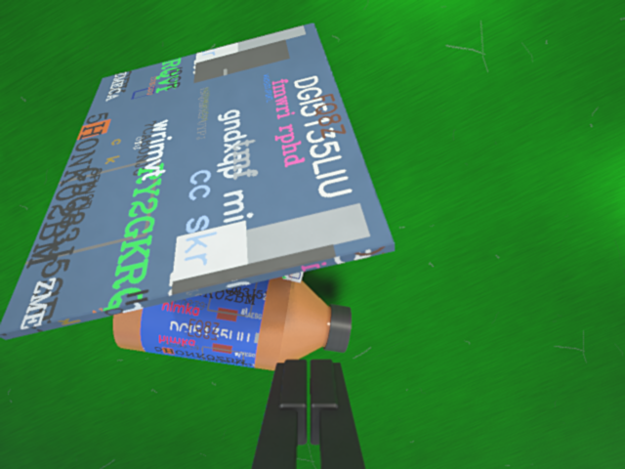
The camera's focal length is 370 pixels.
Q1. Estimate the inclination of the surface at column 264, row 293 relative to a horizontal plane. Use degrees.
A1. About 53°

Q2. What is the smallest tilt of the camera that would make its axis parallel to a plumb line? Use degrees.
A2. About 15°

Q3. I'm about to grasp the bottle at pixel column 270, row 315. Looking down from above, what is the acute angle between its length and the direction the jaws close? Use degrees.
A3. About 10°

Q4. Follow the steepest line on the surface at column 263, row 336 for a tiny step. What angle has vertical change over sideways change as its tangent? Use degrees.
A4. About 8°

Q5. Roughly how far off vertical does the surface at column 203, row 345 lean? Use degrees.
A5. About 77°

